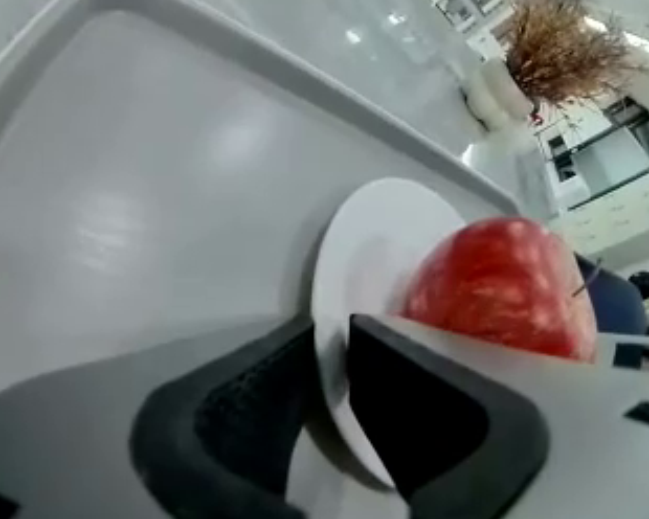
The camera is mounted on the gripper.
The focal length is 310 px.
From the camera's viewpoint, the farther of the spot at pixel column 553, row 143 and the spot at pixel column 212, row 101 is the spot at pixel column 553, row 143.
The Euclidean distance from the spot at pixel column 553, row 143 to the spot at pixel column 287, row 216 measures 6.198 m.
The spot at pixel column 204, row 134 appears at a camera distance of 0.118 m.
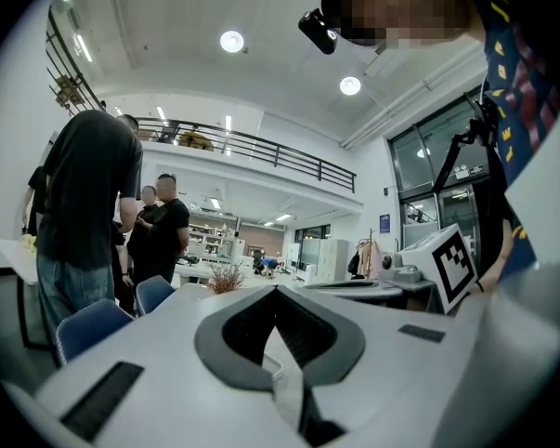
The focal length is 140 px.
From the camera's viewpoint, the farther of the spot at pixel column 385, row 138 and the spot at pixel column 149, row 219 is the spot at pixel column 385, row 138.
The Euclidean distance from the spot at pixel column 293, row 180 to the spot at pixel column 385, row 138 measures 3.016 m.
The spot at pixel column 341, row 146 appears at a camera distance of 3.956 m.
